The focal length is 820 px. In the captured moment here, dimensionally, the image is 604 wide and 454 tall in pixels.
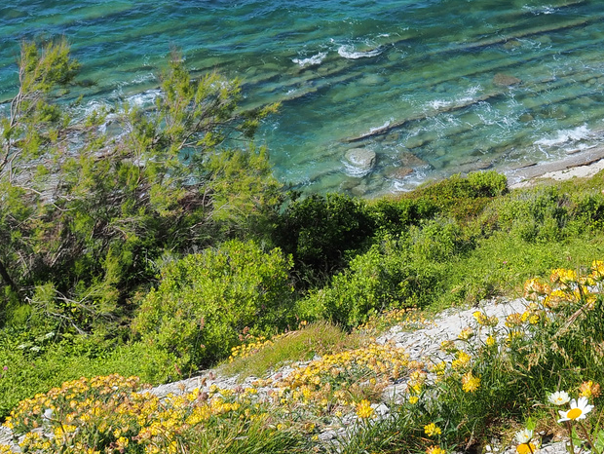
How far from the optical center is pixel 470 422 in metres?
5.11

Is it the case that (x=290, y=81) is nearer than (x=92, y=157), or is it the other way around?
(x=92, y=157)

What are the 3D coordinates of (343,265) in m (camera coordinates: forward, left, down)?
(16.01, -0.84, 0.74)

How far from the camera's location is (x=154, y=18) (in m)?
28.6

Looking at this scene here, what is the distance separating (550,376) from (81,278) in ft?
39.2

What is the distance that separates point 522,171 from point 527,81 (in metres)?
4.75

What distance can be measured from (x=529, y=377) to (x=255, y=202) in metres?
10.9

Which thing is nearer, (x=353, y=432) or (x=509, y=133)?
(x=353, y=432)

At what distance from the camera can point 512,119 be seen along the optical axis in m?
23.7

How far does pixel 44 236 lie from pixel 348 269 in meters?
5.49

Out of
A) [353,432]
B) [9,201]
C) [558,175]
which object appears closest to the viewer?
[353,432]

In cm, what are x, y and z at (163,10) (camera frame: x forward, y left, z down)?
(2896, 465, -744)

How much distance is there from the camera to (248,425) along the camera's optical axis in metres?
5.66

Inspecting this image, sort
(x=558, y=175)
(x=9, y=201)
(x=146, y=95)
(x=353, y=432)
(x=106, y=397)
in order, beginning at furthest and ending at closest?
(x=146, y=95) → (x=558, y=175) → (x=9, y=201) → (x=106, y=397) → (x=353, y=432)

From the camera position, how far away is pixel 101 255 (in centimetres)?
1585

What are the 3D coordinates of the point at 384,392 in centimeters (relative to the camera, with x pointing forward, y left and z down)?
(679, -69, 136)

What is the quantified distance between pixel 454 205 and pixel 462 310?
7180mm

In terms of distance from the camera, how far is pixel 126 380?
25.8ft

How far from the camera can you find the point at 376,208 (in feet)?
57.0

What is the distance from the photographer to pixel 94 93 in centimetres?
2515

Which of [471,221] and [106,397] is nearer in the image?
[106,397]

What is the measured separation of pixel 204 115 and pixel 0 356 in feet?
18.7

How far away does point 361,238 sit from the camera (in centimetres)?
1671
